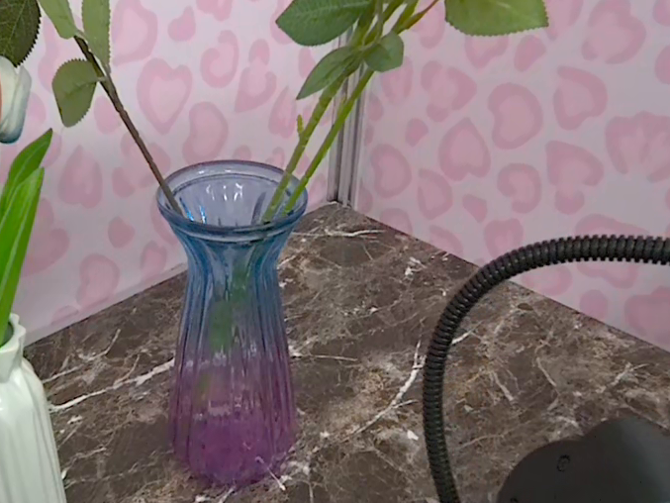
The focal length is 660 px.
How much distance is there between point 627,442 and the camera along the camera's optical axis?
0.797 feet

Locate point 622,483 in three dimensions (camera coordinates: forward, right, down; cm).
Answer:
(23.3, 9.7, 7.6)

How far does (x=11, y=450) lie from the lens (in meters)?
0.364

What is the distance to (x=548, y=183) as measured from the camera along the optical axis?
836 millimetres

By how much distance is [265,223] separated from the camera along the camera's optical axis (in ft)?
1.349

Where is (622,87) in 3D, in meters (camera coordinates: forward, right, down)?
(0.752, 0.295, -0.155)

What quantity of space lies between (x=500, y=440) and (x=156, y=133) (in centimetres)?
46.9

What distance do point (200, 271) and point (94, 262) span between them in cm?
33.9

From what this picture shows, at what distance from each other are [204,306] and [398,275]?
0.393 meters

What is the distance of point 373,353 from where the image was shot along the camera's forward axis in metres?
0.679

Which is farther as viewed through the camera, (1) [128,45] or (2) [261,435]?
(1) [128,45]

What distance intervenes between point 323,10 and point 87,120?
1.500 feet

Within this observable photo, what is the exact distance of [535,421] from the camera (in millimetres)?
612

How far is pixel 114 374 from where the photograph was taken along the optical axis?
617 mm

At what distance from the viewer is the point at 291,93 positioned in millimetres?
885

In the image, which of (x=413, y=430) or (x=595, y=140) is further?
(x=595, y=140)

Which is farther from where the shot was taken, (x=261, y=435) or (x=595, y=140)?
(x=595, y=140)

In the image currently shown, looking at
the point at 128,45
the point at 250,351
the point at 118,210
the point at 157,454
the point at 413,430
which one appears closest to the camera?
the point at 250,351

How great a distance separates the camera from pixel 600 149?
2.579 ft

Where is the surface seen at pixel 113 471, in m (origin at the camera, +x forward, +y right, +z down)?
(0.516, -0.184, 0.170)

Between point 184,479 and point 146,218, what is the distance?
340mm

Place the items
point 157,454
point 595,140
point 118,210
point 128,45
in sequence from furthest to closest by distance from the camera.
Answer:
point 595,140
point 118,210
point 128,45
point 157,454

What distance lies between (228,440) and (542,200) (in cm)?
52.0
